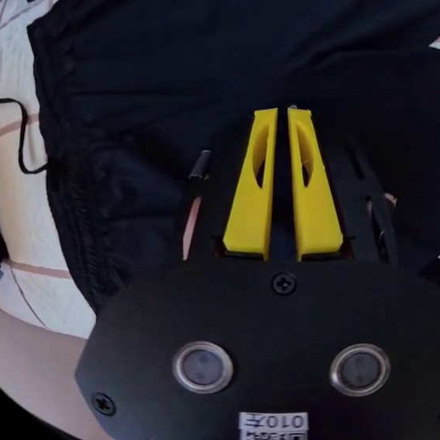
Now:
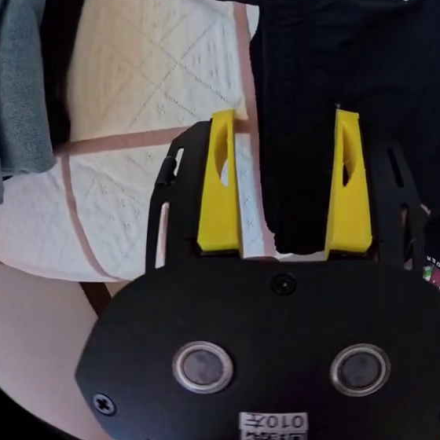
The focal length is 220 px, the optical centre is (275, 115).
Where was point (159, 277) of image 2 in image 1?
on the gripper
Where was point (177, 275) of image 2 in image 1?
on the gripper
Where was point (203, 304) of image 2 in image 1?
on the gripper
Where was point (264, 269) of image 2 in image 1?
on the gripper
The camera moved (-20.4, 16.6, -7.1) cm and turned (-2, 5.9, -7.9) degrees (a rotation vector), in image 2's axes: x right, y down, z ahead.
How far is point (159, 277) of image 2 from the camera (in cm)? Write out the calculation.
Same point in image 1: it moves with the camera, so can't triangulate
Depth by eye ≈ 4.6 cm
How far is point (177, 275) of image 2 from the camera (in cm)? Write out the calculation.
Same point in image 1: it moves with the camera, so can't triangulate
Depth by eye ≈ 4.7 cm
